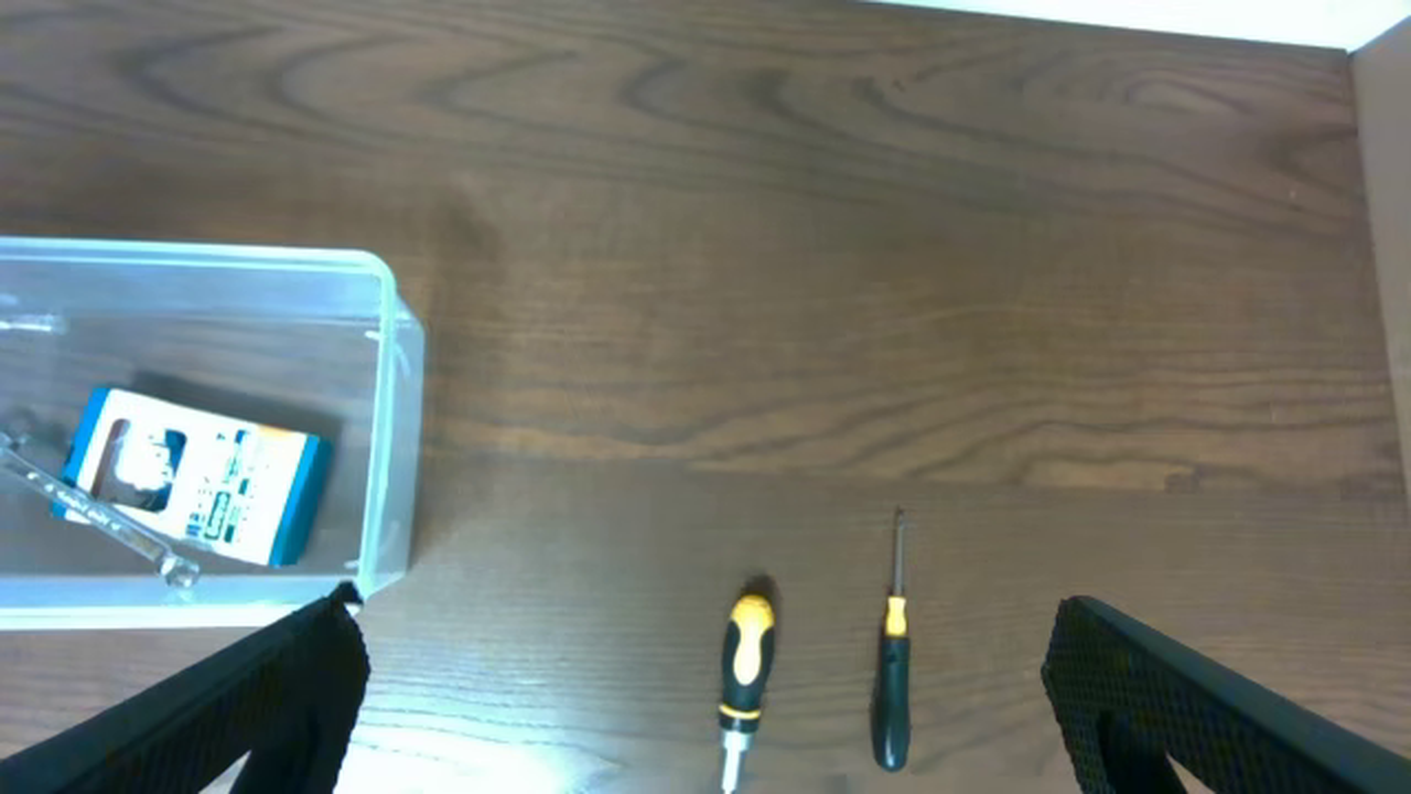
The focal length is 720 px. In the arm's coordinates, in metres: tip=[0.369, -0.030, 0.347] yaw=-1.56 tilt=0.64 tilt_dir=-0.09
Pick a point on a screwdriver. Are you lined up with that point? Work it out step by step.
Screwdriver: at (894, 653)
Going straight down, the gripper lands at: (656, 571)
Error right in the picture ~ 0.145 m
Error up in the picture ~ -0.048 m
Picture right, in the arm's axes = (cos(yaw), sin(yaw)) = (cos(-1.56), sin(-1.56)) = (0.011, -1.000)
Picture up, in the arm's axes = (-sin(yaw), cos(yaw)) = (1.000, 0.011)
Move = error right * picture right + error up * picture up = 0.145 * (0.011, -1.000) + (-0.048) * (1.000, 0.011) = (-0.046, -0.146) m
Goal = tip + move = (0.369, -0.030) + (-0.046, -0.146) = (0.323, -0.176) m
Distance to move = sqrt((-0.046)**2 + (-0.146)**2) = 0.153 m
Lined up (within 0.02 m)? 0.153 >= 0.02, so no
